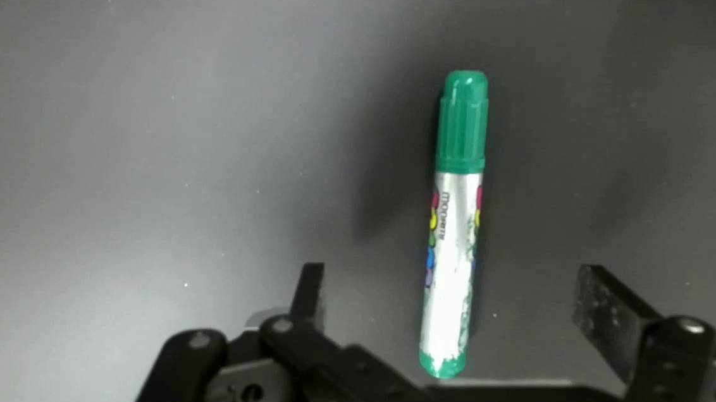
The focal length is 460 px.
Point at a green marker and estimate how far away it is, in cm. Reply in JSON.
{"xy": [455, 224], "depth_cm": 16.7}
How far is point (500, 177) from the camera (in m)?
0.179
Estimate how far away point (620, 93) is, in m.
0.169
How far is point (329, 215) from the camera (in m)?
0.183
